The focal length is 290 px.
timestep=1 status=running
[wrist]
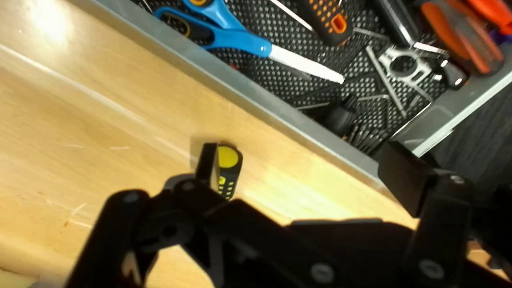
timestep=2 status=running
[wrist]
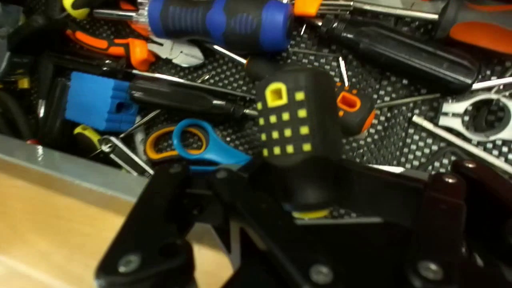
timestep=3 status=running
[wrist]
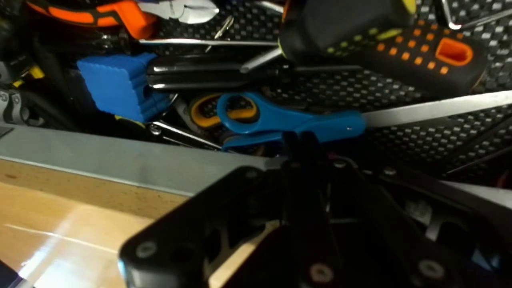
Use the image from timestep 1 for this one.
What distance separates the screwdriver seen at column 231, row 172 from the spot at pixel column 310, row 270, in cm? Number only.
16.8

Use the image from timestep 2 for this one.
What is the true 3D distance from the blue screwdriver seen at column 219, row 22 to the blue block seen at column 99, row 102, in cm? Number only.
14.1

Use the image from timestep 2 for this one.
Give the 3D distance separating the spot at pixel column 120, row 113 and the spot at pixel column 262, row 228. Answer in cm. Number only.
24.9

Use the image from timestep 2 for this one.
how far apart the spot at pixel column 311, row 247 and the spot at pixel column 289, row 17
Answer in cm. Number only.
18.5

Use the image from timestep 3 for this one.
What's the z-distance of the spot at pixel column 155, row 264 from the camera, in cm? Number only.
7.5

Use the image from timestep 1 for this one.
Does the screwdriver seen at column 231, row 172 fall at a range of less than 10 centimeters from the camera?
no

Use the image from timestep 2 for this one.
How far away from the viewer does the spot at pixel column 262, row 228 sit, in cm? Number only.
8.1

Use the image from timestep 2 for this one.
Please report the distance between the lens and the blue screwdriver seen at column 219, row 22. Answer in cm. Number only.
22.2

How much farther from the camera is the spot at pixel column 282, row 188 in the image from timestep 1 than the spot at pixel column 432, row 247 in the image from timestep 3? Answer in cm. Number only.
18.3

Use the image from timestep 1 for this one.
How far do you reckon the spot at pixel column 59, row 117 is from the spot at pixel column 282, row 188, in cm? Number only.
19.7

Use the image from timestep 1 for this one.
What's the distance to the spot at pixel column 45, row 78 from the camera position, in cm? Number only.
22.9

